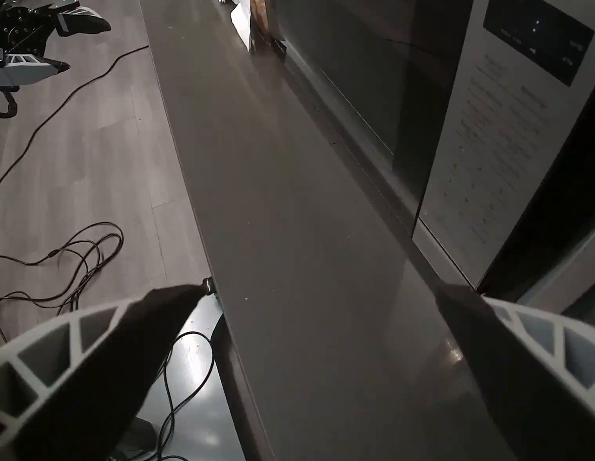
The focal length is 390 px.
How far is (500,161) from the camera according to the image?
0.221 metres

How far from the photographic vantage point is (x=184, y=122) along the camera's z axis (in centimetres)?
54.8

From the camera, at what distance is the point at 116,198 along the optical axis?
1.625 metres

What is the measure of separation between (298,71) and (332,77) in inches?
6.49

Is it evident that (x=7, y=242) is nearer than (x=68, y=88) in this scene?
Yes

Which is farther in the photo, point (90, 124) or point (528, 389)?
point (90, 124)

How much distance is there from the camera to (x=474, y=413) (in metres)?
0.310

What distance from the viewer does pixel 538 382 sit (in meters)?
0.066

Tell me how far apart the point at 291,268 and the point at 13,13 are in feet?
1.389

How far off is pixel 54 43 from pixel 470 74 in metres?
3.292

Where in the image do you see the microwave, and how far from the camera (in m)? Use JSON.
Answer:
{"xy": [487, 134], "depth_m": 0.221}

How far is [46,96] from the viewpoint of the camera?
7.033 feet

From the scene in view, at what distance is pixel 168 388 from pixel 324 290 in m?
0.903

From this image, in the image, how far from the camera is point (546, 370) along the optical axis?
0.208 feet

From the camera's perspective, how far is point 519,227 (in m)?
0.232

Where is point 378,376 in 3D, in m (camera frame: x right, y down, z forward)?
(0.070, 0.129, 0.336)

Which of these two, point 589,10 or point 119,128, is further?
point 119,128

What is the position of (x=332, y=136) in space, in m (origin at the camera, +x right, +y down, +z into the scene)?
(0.046, -0.126, 0.505)
